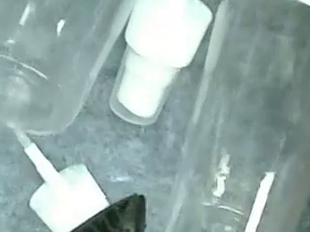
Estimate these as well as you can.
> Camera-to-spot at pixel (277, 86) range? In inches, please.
6.4
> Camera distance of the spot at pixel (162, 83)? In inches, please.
6.0
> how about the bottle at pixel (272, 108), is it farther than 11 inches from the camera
No.
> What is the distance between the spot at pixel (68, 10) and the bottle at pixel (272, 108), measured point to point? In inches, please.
3.0
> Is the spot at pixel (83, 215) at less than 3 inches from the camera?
No.
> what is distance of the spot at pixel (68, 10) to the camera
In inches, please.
6.3
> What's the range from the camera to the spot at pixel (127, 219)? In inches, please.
4.4
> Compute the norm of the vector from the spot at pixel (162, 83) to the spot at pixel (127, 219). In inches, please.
2.1
